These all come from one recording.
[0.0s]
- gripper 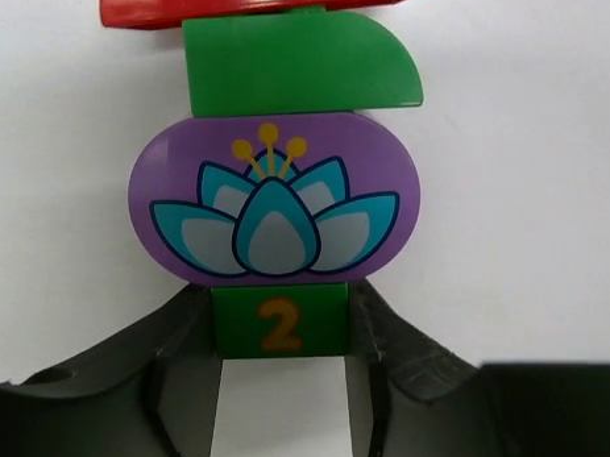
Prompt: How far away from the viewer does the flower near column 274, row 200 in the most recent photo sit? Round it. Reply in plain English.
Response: It's about 11 cm away.

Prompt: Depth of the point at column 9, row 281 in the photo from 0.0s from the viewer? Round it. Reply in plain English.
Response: That's 16 cm.

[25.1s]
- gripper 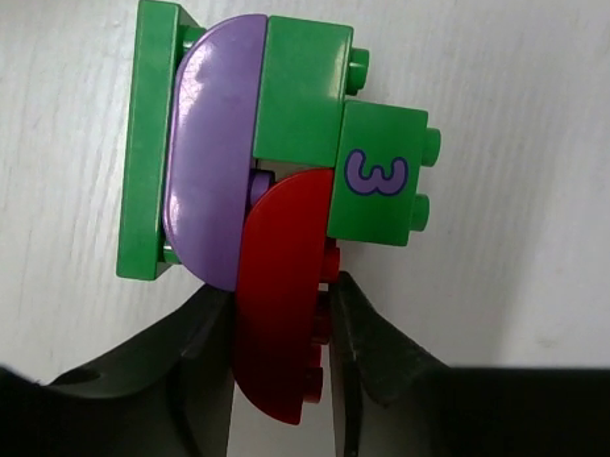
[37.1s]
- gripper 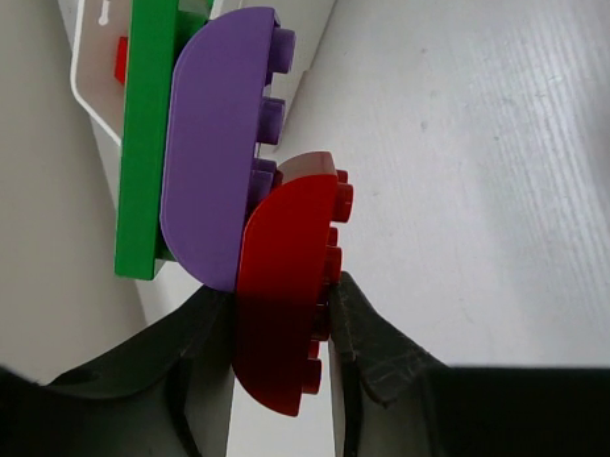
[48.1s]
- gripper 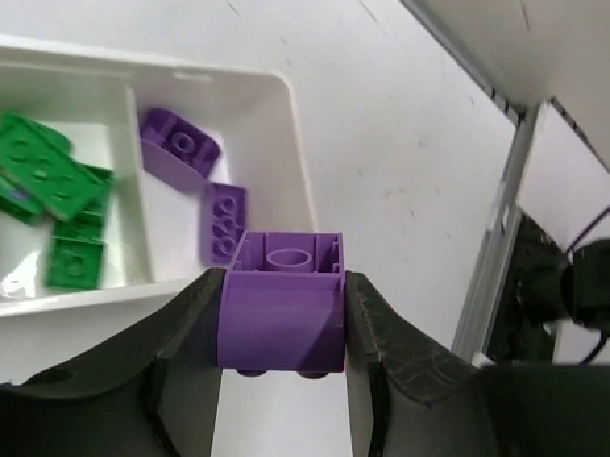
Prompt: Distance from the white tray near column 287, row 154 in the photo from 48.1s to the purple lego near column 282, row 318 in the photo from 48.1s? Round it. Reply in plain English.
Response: About 25 cm apart.

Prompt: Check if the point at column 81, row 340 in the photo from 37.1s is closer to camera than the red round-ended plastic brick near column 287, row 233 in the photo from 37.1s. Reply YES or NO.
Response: NO

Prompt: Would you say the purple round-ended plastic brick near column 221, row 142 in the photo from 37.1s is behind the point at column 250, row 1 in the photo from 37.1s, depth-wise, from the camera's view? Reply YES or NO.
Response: NO

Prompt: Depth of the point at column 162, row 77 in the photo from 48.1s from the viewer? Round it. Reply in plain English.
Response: Somewhere near 33 cm.

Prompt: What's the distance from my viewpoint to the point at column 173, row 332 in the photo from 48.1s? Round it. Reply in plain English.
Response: Its depth is about 10 cm.

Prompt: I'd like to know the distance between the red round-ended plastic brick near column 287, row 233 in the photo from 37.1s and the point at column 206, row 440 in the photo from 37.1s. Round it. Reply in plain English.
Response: approx 5 cm

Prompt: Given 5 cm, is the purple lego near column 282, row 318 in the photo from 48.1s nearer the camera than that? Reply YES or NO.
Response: NO

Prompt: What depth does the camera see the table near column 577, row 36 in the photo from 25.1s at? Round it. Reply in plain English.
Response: It's about 17 cm away.

